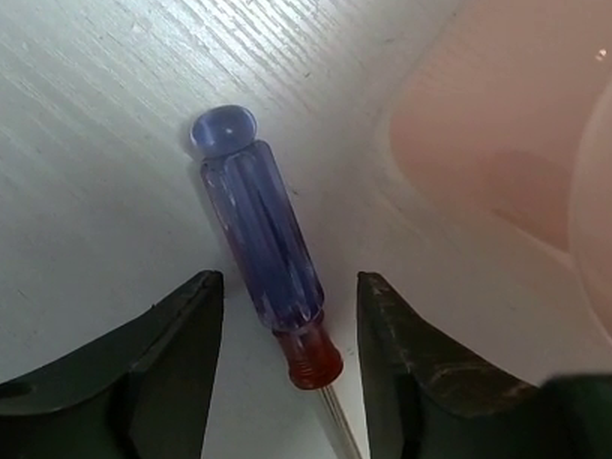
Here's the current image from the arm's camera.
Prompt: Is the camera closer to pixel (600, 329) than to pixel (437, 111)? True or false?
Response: False.

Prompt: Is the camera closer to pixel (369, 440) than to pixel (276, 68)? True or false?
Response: True.

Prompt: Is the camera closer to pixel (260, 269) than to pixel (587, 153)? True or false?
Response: True.

